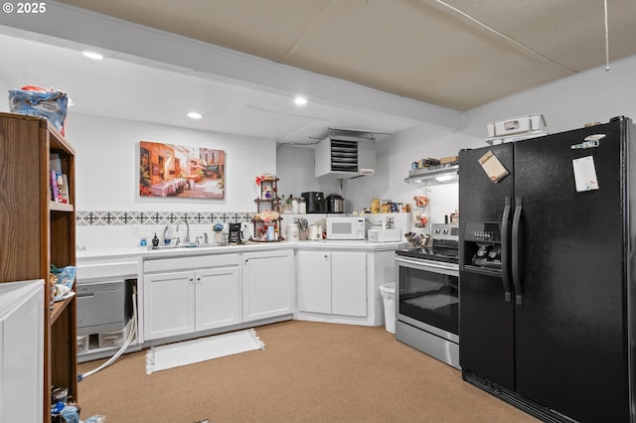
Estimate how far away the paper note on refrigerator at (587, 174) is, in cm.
168.8
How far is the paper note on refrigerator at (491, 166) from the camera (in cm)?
213.3
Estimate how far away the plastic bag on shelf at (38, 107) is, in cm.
121.4
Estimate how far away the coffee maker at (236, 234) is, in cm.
382.6
